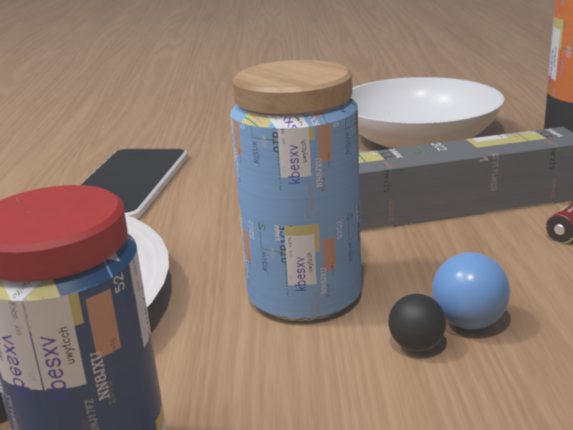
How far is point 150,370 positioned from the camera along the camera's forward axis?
30.6 cm

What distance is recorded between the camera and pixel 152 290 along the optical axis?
1.428 feet

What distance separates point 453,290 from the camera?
1.304 ft

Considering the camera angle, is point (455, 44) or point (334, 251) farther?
point (455, 44)

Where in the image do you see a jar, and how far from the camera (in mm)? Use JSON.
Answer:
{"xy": [298, 186], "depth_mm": 393}

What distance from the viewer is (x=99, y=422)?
0.944 ft

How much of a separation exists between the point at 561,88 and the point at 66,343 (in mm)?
540

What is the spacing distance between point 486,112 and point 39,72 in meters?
0.706

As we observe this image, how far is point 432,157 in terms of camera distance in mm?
538

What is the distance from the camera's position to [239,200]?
16.73 inches

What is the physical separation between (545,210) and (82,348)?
39.3cm

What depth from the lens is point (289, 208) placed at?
0.399 meters

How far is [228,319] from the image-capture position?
441 millimetres

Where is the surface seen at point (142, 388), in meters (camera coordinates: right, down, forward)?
(-0.059, 0.070, 0.300)

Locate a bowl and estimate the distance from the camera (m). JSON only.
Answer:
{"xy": [424, 107], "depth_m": 0.759}

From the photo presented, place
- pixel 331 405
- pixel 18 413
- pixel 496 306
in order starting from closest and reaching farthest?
pixel 18 413
pixel 331 405
pixel 496 306

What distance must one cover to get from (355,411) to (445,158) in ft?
0.779

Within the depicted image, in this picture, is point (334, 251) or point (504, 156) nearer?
point (334, 251)

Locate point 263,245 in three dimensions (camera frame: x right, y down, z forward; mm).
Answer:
(-13, 17, 416)
